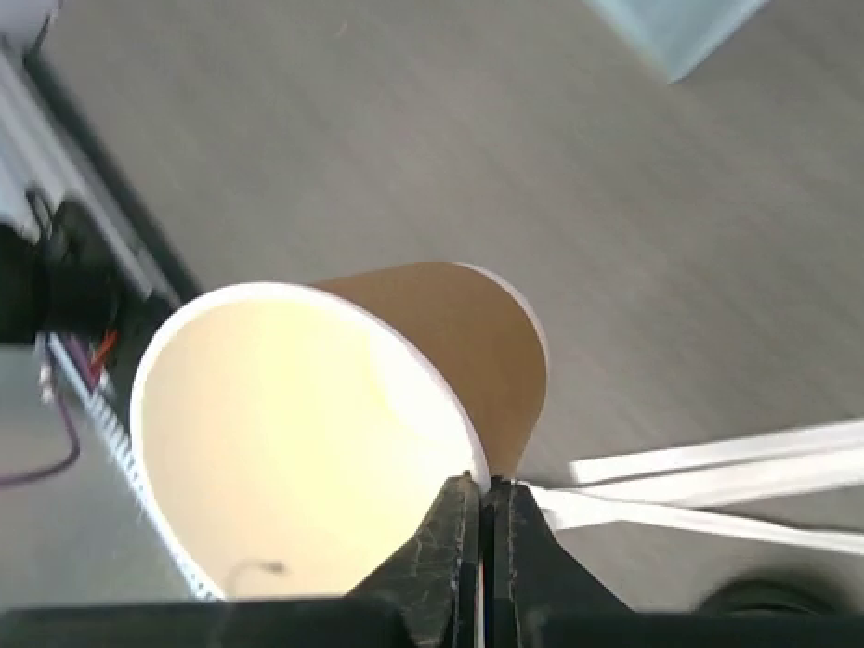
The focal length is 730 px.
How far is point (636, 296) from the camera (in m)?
0.408
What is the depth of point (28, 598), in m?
0.676
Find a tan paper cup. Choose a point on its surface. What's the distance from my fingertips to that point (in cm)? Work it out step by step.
Where the fingertips would meet: at (492, 497), depth ~ 14.9 cm
Tan paper cup: at (307, 414), depth ~ 19.9 cm
Forward = object depth - fingertip depth = 19.9 - 14.9 = 5.0 cm
Right of the fingertips ~ -5.1 cm
Down from the fingertips ~ -1.7 cm
Distance = sqrt(forward**2 + right**2 + down**2) = sqrt(5.0**2 + (-5.1)**2 + (-1.7)**2) = 7.3 cm
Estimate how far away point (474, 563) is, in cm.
9.8
